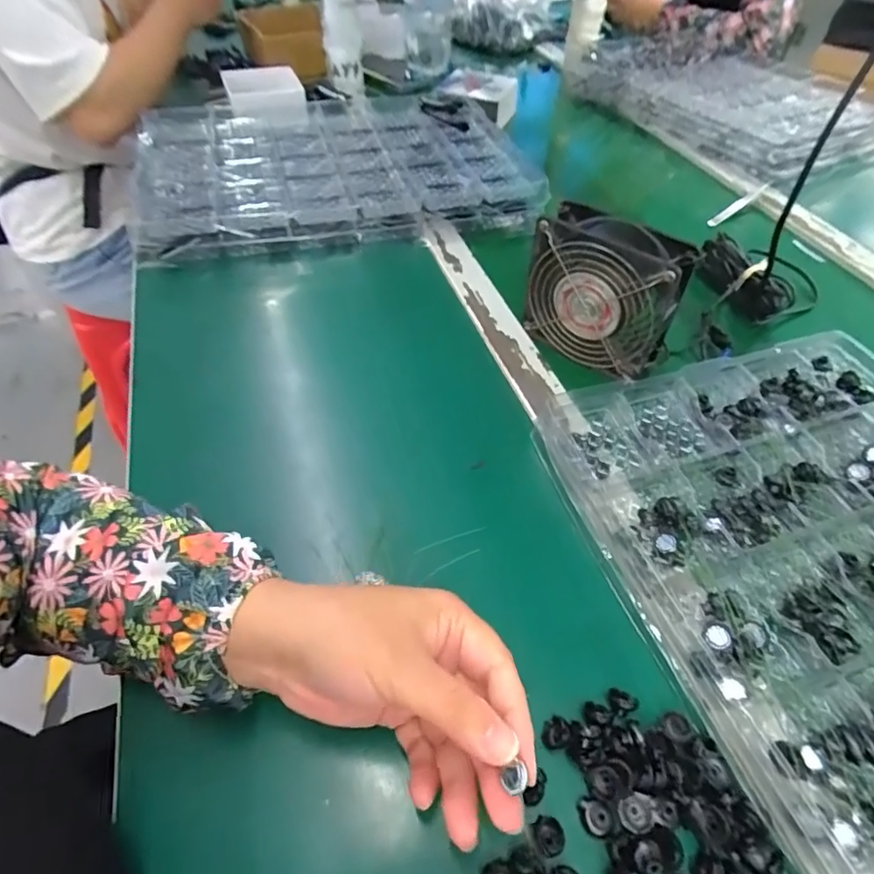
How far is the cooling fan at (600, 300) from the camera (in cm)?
42.9
